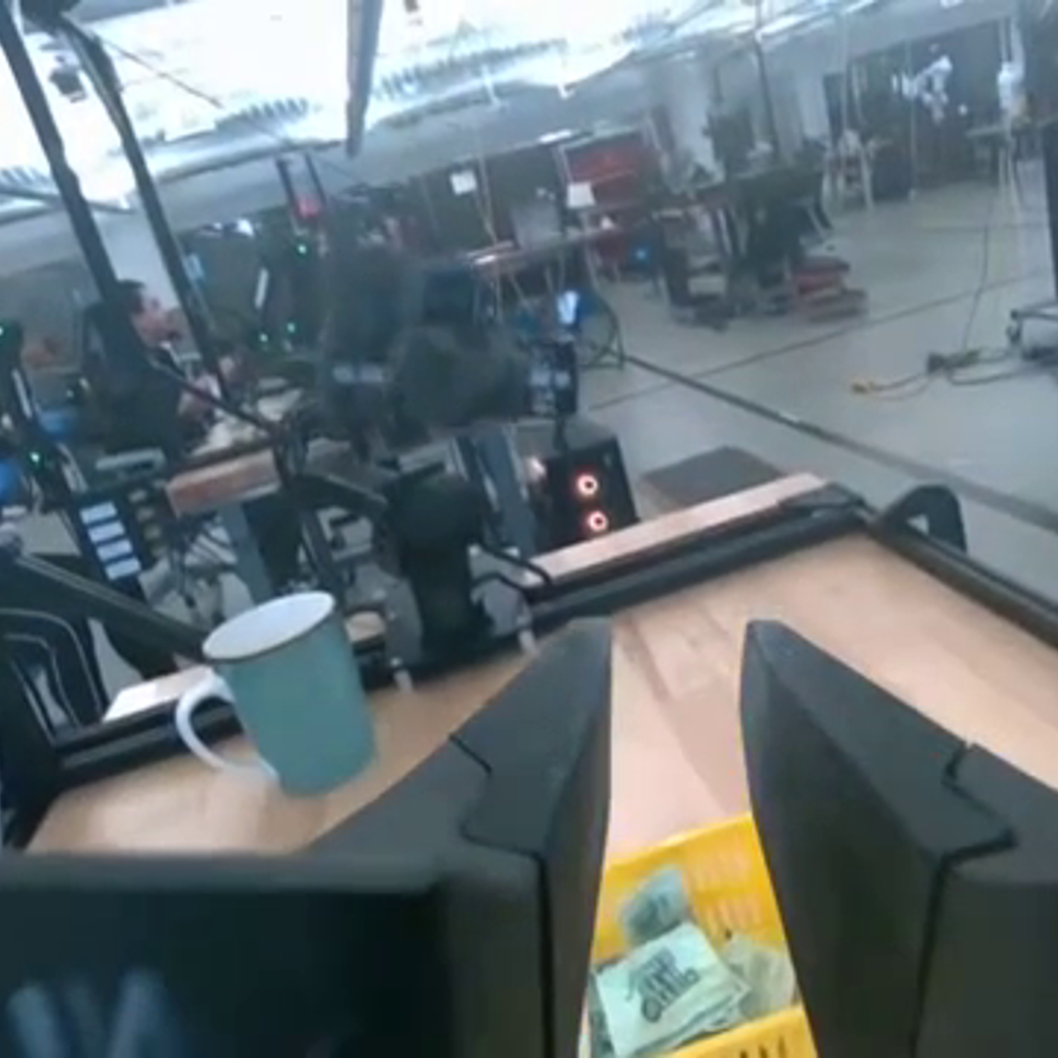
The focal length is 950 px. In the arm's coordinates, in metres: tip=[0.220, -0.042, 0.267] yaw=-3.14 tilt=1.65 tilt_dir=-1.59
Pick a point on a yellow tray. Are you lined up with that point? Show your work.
Yellow tray: pixel (715, 853)
Spot straight below the gripper: below the image
Error right in the image: about -0.010 m
Error up in the image: about 0.276 m
Image right, in the arm's axes = (cos(yaw), sin(yaw)) = (cos(-3.14), sin(-3.14)) = (-1.000, -0.002)
Image up, in the arm's axes = (-sin(yaw), cos(yaw)) = (0.002, -1.000)
Move = error right * image right + error up * image up = -0.010 * (-1.000, -0.002) + 0.276 * (0.002, -1.000) = (0.011, -0.276) m
Goal = tip + move = (0.220, -0.042) + (0.011, -0.276) = (0.231, -0.318) m
Distance to move = sqrt(0.011^2 + (-0.276)^2) = 0.276 m
Lined up (within 0.02 m)? 0.276 >= 0.02, so no
